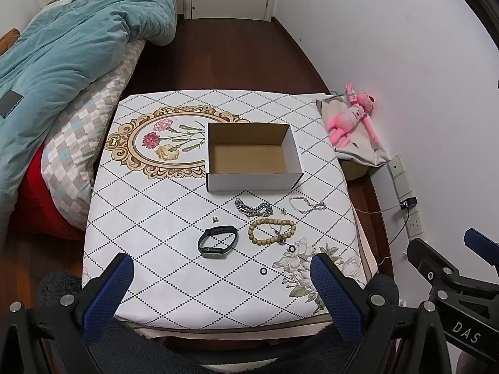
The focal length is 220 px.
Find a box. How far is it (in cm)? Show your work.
Pixel: (247, 157)
Edges: (254, 122), (254, 190)
Span in pixels = 190 - 122 = 68 px
Real span ≈ 13.9 cm
Depth = focal length · real span / span in pixels = 220 · 13.9 / 68 = 45.0 cm
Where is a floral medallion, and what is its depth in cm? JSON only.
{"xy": [163, 142], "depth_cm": 46.5}
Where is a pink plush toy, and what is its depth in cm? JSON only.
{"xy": [342, 125], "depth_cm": 83.2}
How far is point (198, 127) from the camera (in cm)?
48.6
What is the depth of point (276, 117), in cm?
51.4
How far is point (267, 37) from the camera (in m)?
1.557
